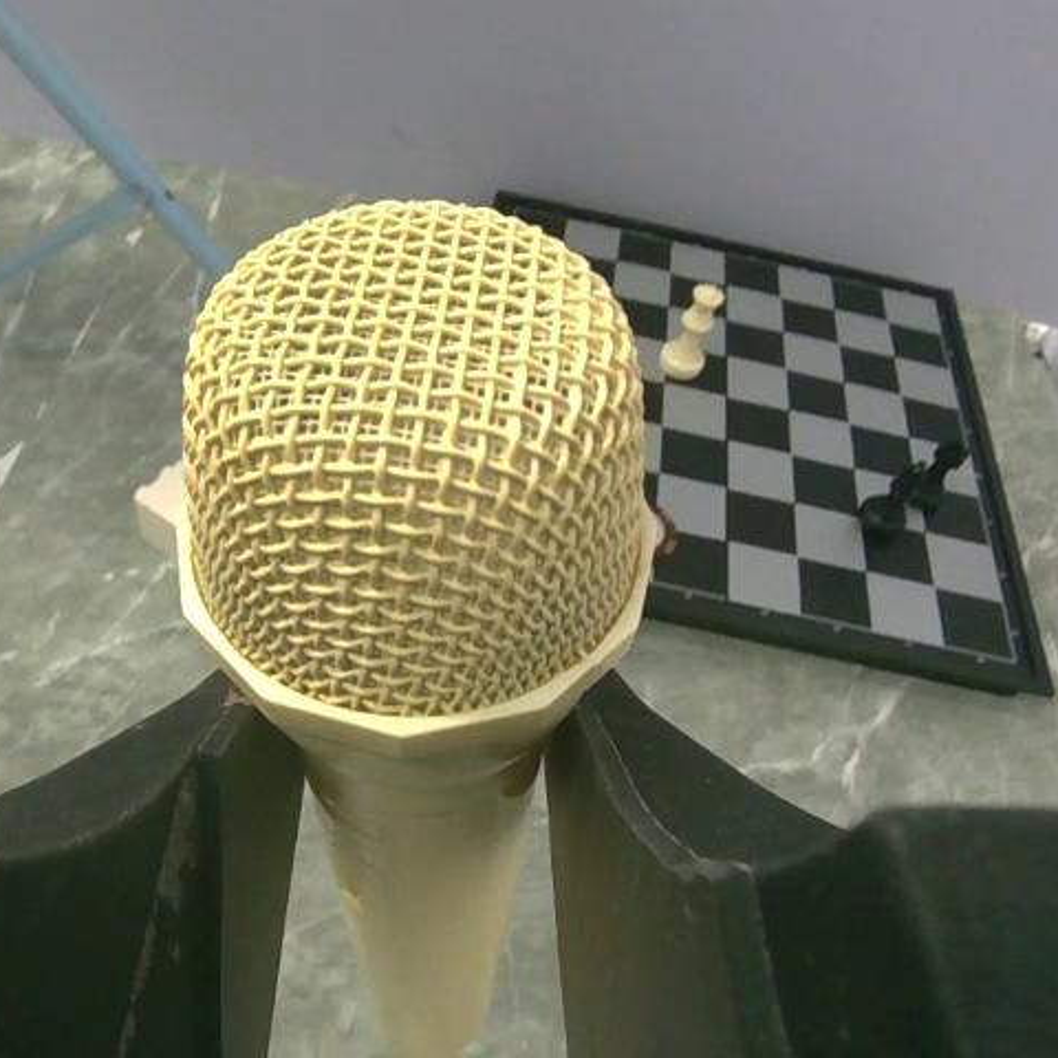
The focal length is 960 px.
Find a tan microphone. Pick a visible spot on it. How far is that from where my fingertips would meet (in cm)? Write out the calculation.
Where the fingertips would meet: pixel (425, 645), depth ≈ 14.9 cm
Tan microphone: pixel (415, 530), depth ≈ 7.5 cm
Ahead = object depth - fingertip depth = 7.5 - 14.9 = -7.4 cm
Right of the fingertips ≈ 0.2 cm
Down from the fingertips ≈ -1.8 cm
Straight-line distance = sqrt(ahead^2 + right^2 + down^2) = sqrt((-7.4)^2 + 0.2^2 + (-1.8)^2) = 7.6 cm
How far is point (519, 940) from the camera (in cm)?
36.6
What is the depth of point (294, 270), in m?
0.081
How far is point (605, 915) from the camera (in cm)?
8.0
